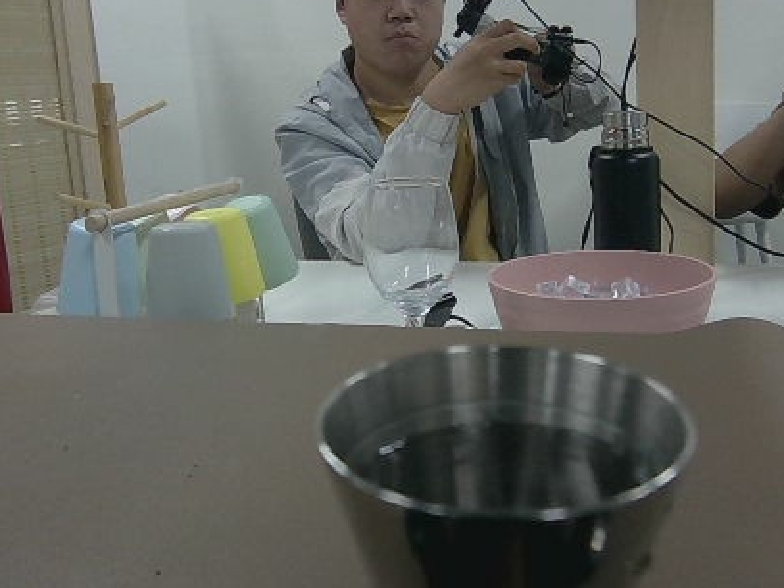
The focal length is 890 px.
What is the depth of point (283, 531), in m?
0.35
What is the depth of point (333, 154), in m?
1.44
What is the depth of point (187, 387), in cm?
52.1
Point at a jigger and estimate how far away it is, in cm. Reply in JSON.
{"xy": [465, 519], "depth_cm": 16.3}
